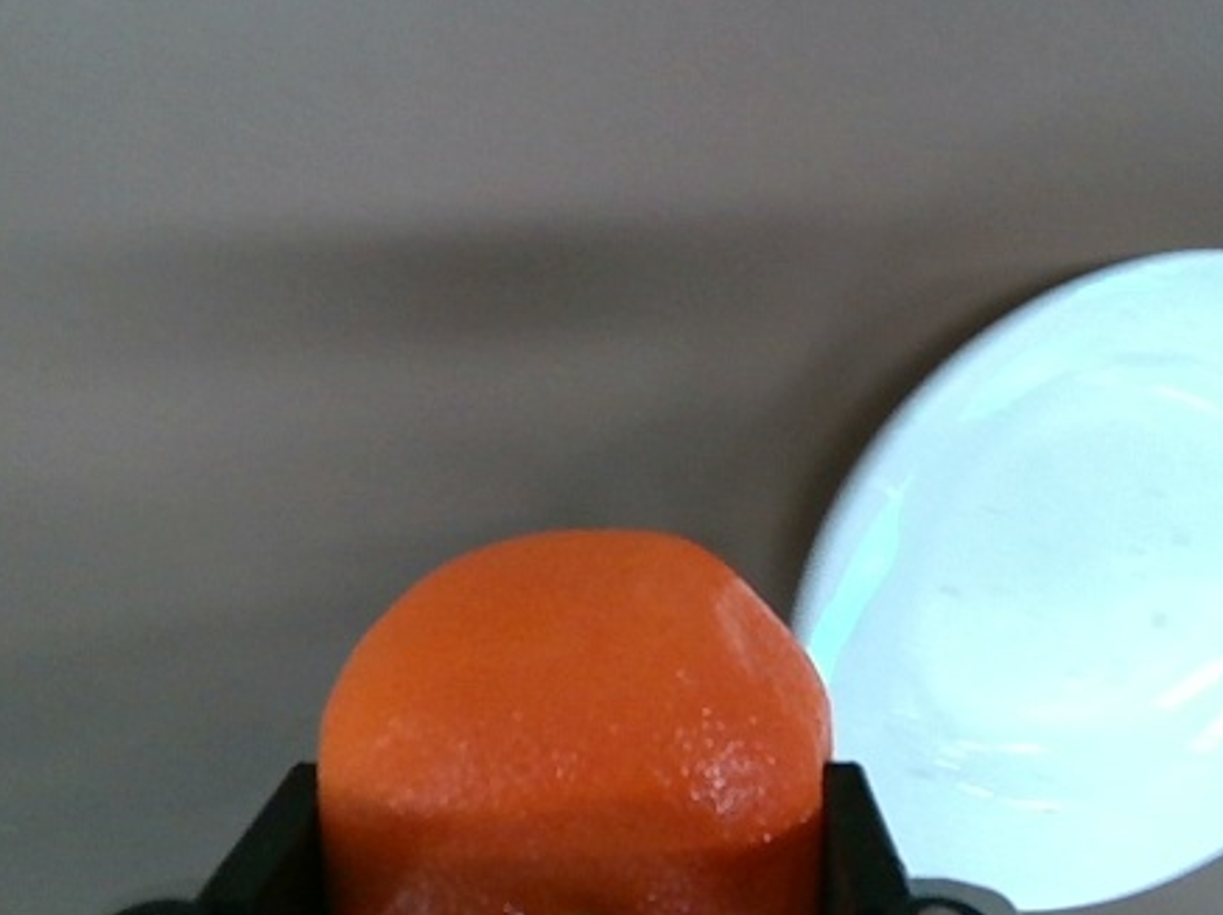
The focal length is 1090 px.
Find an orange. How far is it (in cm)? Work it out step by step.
Location: (575, 737)
Opposite edges: (320, 794), (818, 794)
Size in pixels = 818 − 320 = 498 px
Real size ≈ 6.2 cm
Depth = focal length × real size / size in pixels = 1090 × 6.2 / 498 = 13.6 cm
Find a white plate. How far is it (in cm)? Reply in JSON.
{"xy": [1123, 580], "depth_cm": 35.5}
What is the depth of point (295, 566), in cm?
28.9
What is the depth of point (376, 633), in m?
0.144
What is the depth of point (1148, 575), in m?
0.356
